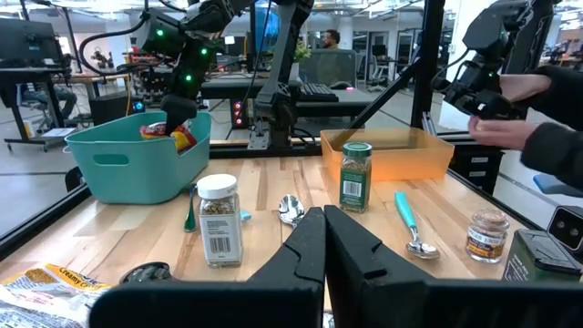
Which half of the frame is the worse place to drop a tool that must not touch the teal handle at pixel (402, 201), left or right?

Right

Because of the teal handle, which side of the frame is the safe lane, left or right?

Left

